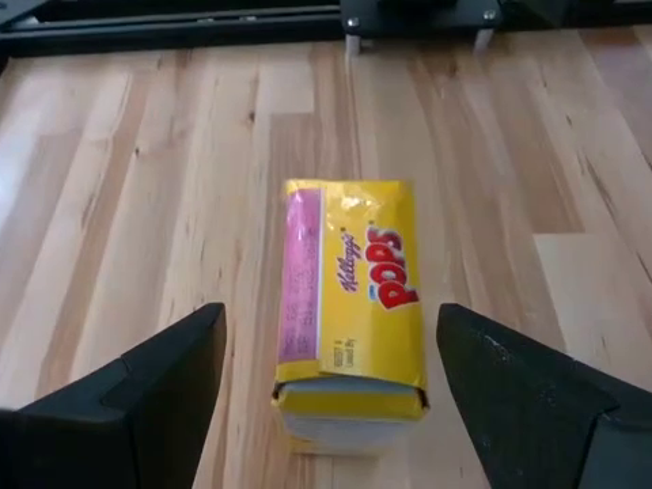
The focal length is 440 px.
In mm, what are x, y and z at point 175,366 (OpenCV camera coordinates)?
(-25, 20, 72)

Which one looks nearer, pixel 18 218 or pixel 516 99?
pixel 18 218

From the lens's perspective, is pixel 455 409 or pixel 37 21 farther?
pixel 37 21

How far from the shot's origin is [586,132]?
32.2 centimetres

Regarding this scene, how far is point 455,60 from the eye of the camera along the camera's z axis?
1.203ft

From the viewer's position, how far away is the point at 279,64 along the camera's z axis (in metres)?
0.369

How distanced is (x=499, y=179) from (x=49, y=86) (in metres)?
0.370

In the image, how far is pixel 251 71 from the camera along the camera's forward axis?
0.366m

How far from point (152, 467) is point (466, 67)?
37.3 centimetres

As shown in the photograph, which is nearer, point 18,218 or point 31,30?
point 18,218

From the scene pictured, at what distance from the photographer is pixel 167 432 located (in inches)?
2.74

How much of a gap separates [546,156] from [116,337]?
30.1 centimetres

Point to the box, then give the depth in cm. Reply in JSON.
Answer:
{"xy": [352, 306], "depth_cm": 11.4}

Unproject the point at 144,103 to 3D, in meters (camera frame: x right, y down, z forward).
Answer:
(-0.147, -0.114, 0.347)

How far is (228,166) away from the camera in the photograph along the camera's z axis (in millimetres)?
310

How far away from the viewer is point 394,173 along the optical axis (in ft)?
0.998

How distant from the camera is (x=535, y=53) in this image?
0.369m

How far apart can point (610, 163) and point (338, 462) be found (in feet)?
0.858
